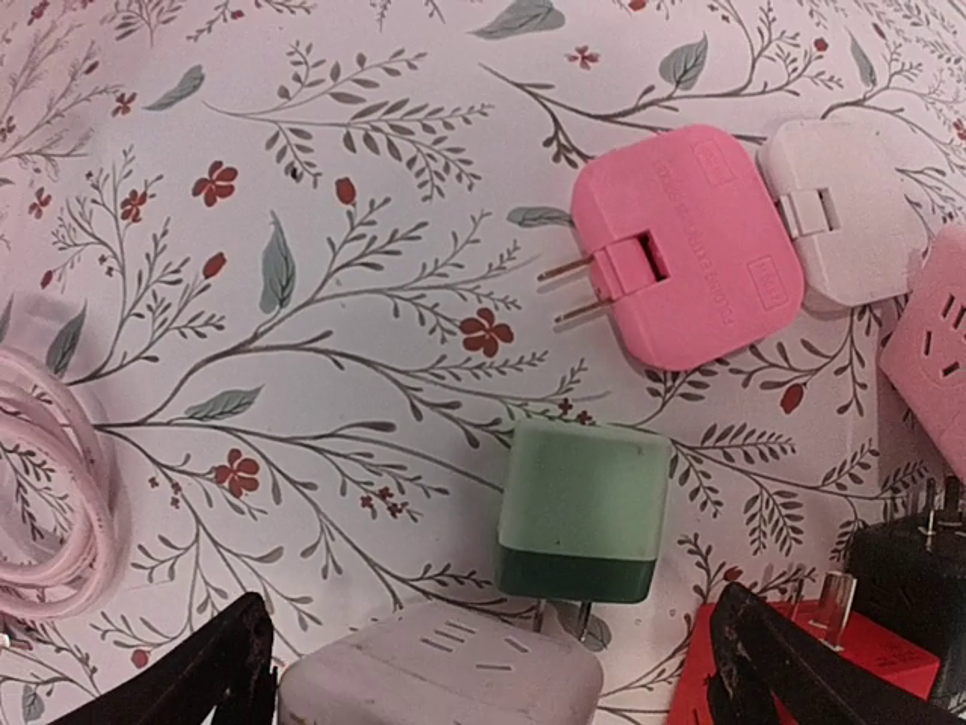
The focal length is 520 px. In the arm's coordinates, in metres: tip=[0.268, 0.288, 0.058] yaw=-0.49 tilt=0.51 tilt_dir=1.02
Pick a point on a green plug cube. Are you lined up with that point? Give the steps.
Green plug cube: pixel (581, 506)
Where the gripper would land: (487, 579)
Error right in the image ≈ 0.024 m
Error up in the image ≈ 0.019 m
Image right, in the arm's axes = (cos(yaw), sin(yaw)) = (cos(-0.49), sin(-0.49)) = (0.882, -0.471)
Image up, in the arm's axes = (-sin(yaw), cos(yaw)) = (0.471, 0.882)
Move = error right · image right + error up · image up = 0.024 · (0.882, -0.471) + 0.019 · (0.471, 0.882) = (0.030, 0.005) m
Target = tip + move = (0.268, 0.288) + (0.030, 0.005) = (0.298, 0.293) m
Length of the move = √(0.030² + 0.005²) = 0.030 m
Lined up (within 0.02 m)? 0.030 ≥ 0.02, so no
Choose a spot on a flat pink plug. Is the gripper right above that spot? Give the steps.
Flat pink plug: pixel (687, 249)
Where the gripper would land: (487, 579)
Error right in the image ≈ 0.057 m
Error up in the image ≈ 0.085 m
Image right, in the arm's axes = (cos(yaw), sin(yaw)) = (cos(-0.49), sin(-0.49)) = (0.882, -0.471)
Image up, in the arm's axes = (-sin(yaw), cos(yaw)) = (0.471, 0.882)
Move = error right · image right + error up · image up = 0.057 · (0.882, -0.471) + 0.085 · (0.471, 0.882) = (0.090, 0.048) m
Target = tip + move = (0.268, 0.288) + (0.090, 0.048) = (0.358, 0.336) m
Length of the move = √(0.090² + 0.048²) = 0.102 m
Lined up (within 0.02 m)? 0.102 ≥ 0.02, so no
